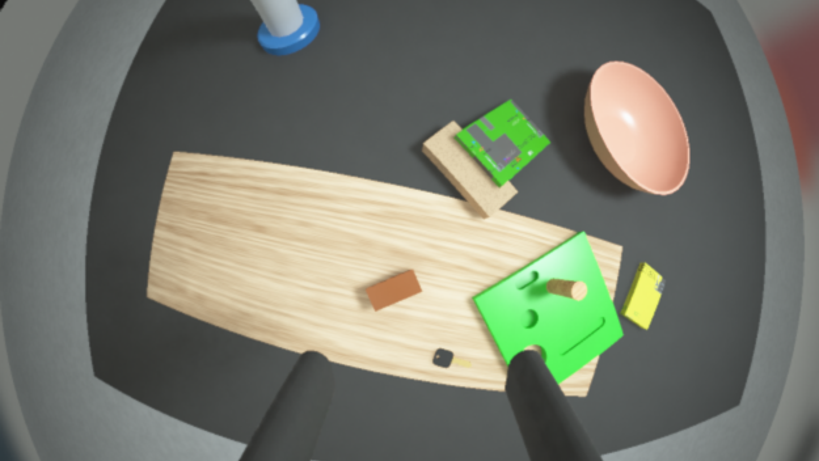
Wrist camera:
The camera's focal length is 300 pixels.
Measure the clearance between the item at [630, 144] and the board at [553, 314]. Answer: 8 cm
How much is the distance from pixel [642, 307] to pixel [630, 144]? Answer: 24 cm
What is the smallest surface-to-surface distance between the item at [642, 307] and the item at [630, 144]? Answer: 10 cm
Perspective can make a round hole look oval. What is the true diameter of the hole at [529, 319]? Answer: 2 cm
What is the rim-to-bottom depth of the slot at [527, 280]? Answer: 1 cm
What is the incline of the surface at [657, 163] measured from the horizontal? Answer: 50 deg
